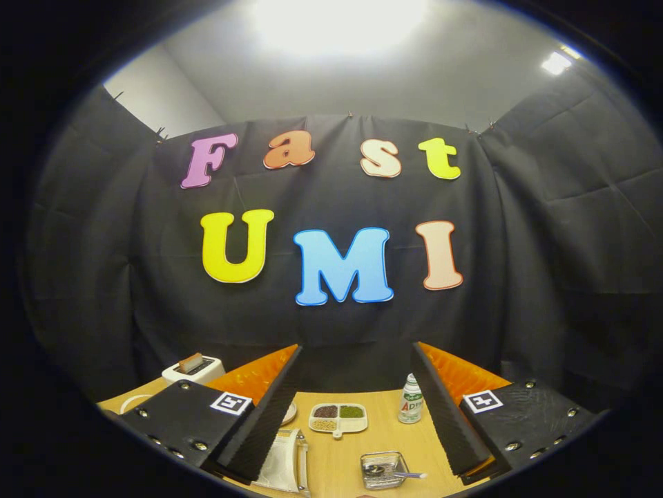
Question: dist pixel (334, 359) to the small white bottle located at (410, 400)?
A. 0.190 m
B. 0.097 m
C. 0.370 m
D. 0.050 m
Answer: C. 0.370 m

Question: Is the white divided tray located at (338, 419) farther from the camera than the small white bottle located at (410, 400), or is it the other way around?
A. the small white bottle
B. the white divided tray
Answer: B. the white divided tray

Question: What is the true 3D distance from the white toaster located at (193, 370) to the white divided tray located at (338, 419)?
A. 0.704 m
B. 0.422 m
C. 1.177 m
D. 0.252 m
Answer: B. 0.422 m

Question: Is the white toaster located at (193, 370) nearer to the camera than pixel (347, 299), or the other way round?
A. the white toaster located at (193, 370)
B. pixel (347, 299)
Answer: A. the white toaster located at (193, 370)

